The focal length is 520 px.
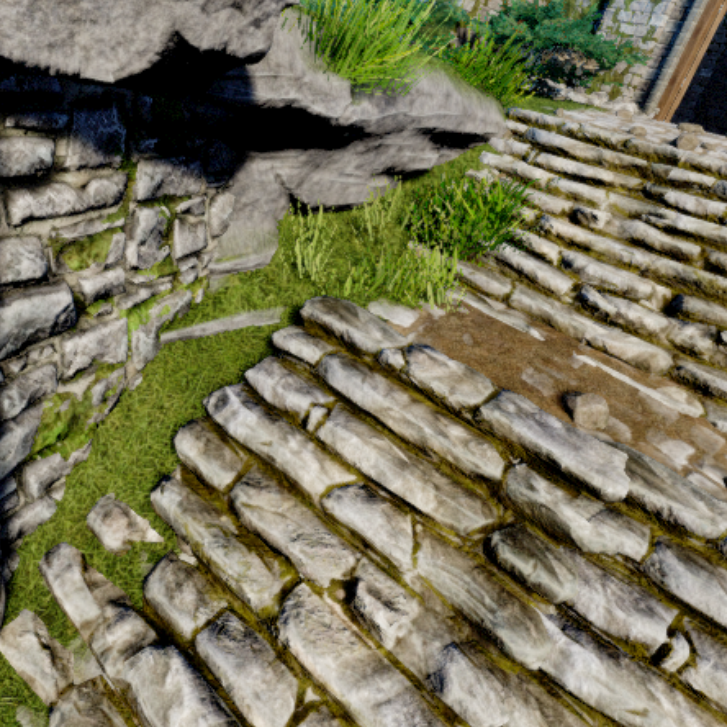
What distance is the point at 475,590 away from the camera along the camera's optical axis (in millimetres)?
3257

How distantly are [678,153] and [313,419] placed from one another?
213 inches

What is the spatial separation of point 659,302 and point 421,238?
7.63 ft

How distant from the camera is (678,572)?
3308mm

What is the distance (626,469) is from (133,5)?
154 inches

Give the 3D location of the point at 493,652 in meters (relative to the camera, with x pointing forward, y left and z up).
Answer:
(3.18, -0.68, -1.55)

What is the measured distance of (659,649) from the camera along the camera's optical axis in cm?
323

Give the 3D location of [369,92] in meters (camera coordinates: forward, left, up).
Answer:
(4.07, -0.04, 2.22)

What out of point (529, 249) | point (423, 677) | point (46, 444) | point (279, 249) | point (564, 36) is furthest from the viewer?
point (564, 36)

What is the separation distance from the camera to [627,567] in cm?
347

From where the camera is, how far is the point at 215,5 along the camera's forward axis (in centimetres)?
235

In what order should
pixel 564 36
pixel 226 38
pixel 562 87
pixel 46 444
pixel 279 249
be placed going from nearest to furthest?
pixel 226 38, pixel 46 444, pixel 279 249, pixel 564 36, pixel 562 87

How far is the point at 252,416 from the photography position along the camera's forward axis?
3864mm

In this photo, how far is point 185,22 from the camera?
2.34 meters

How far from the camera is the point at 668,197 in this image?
19.2ft

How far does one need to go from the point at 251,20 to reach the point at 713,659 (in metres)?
4.11

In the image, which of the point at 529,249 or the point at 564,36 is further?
the point at 564,36

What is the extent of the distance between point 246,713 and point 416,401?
2.11m

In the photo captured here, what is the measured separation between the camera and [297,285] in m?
4.94

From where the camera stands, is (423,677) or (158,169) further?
(158,169)

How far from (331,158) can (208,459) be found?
2974 millimetres

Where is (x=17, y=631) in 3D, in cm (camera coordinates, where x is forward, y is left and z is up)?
(313, 207, -158)

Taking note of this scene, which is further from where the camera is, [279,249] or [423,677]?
[279,249]
